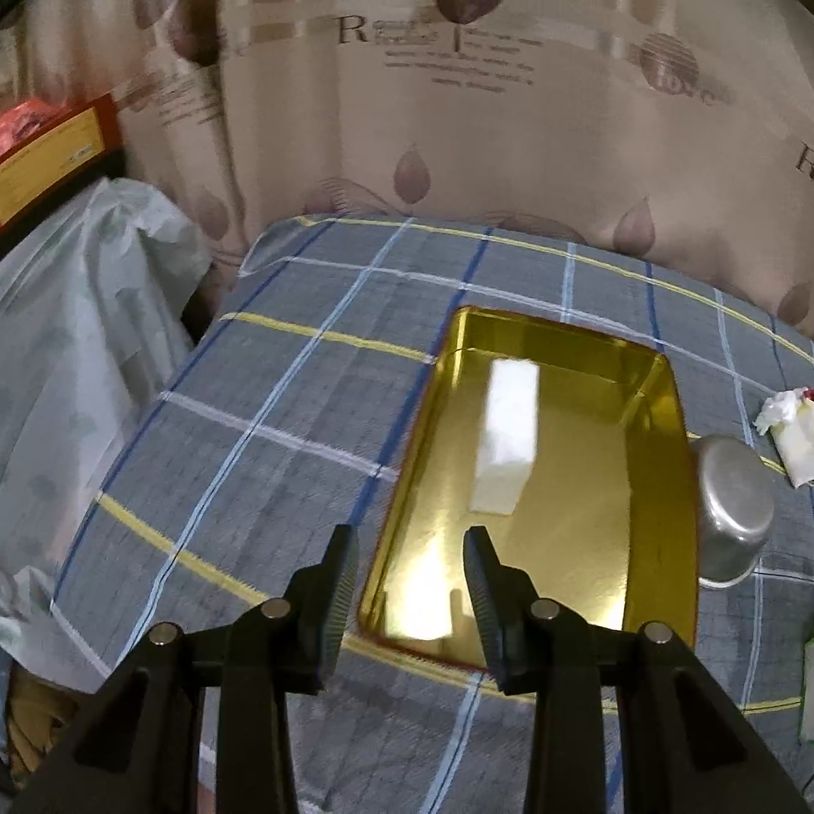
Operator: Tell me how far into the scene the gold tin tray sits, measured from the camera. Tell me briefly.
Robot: Looks like 22.2 cm.
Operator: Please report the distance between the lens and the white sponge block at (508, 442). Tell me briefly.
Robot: Estimated at 18.5 cm.
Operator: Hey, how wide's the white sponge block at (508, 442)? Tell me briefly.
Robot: 2.9 cm or so.
